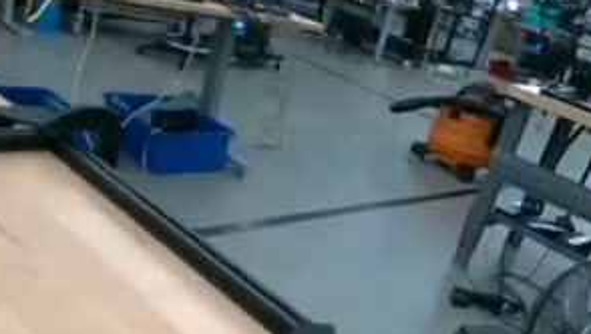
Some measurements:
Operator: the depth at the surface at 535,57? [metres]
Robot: 4.806 metres.
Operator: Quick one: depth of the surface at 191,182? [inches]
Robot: 108.5 inches.
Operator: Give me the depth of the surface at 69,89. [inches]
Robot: 123.1 inches.
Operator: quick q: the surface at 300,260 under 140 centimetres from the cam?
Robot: No.
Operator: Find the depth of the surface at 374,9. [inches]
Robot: 207.8 inches.
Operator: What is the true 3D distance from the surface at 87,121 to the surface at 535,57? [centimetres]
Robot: 458.7 centimetres.
